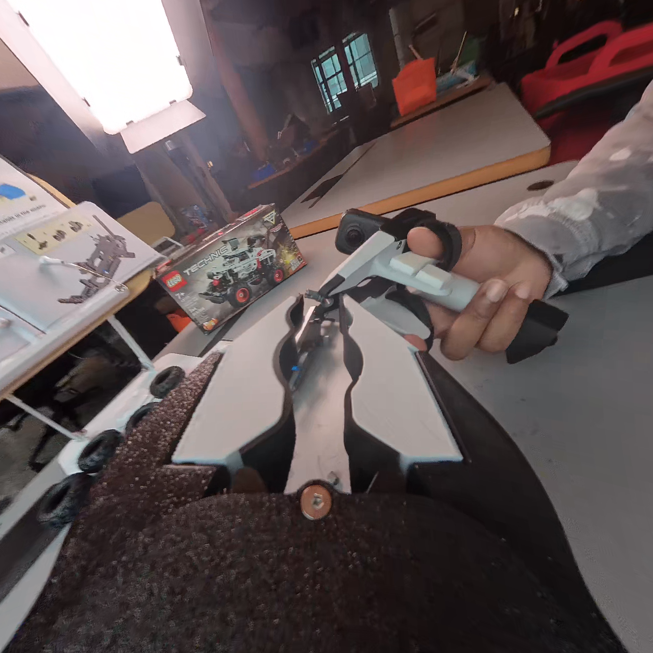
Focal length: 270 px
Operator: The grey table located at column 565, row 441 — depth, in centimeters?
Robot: 18 cm
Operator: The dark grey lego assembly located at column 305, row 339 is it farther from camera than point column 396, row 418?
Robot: yes
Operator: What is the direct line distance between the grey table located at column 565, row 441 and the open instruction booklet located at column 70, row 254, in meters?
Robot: 0.59 m
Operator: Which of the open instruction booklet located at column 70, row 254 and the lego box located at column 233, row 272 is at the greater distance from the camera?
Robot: the lego box
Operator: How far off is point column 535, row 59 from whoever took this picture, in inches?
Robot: 108 in
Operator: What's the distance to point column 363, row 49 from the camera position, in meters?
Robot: 4.41 m
